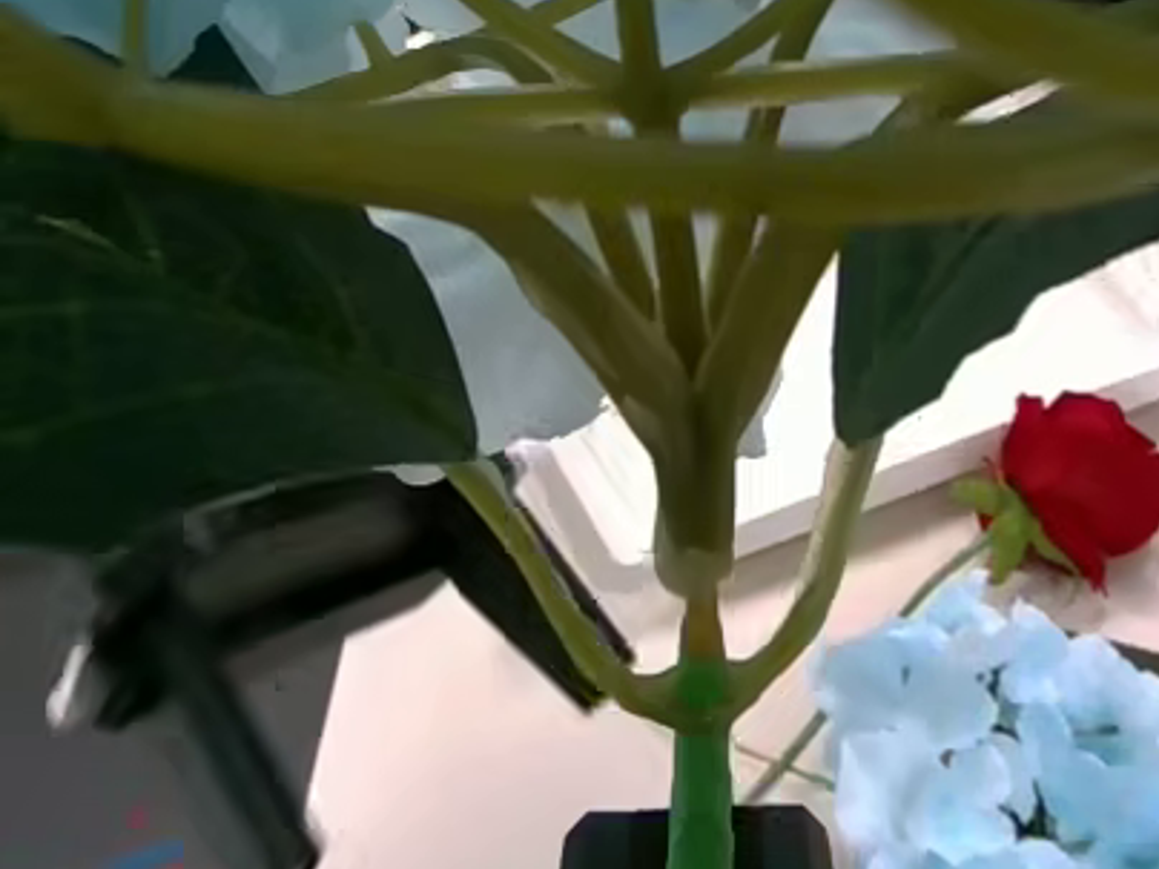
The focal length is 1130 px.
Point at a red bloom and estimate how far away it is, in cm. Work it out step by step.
Pixel: (1082, 471)
Opposite edges: (1017, 405), (1146, 540)
Size in pixels = sqrt((1146 - 1017)^2 + (540 - 405)^2) = 187 px
Physical size ≈ 7.9 cm
Distance from the camera = focal length * physical size / size in pixels = 1130 * 7.9 / 187 = 47.7 cm
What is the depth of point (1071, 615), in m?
0.49
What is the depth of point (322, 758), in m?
0.61
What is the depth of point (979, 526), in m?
0.55
